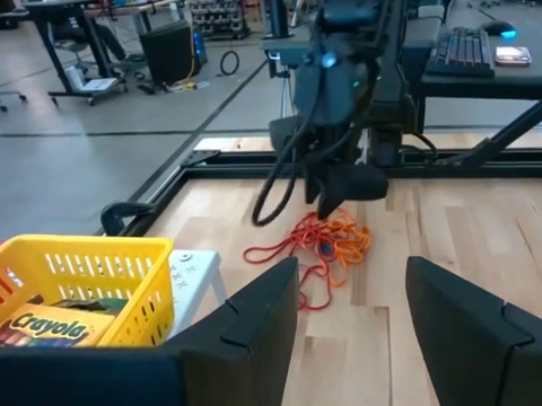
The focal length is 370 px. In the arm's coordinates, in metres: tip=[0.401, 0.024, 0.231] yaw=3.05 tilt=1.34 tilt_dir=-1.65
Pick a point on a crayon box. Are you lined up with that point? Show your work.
Crayon box: at (54, 327)
Going straight down, the gripper lands: below the picture
Error right in the picture ≈ -0.159 m
Error up in the picture ≈ 0.045 m
Picture right, in the arm's axes = (cos(yaw), sin(yaw)) = (cos(3.05), sin(3.05)) = (-0.996, 0.091)
Picture up, in the arm's axes = (-sin(yaw), cos(yaw)) = (-0.091, -0.996)
Move = error right * picture right + error up * picture up = -0.159 * (-0.996, 0.091) + 0.045 * (-0.091, -0.996) = (0.154, -0.059) m
Target = tip + move = (0.401, 0.024) + (0.154, -0.059) = (0.555, -0.035) m
Distance to move = sqrt(0.154^2 + (-0.059)^2) = 0.165 m
Lined up (within 0.02 m)? 0.165 >= 0.02, so no
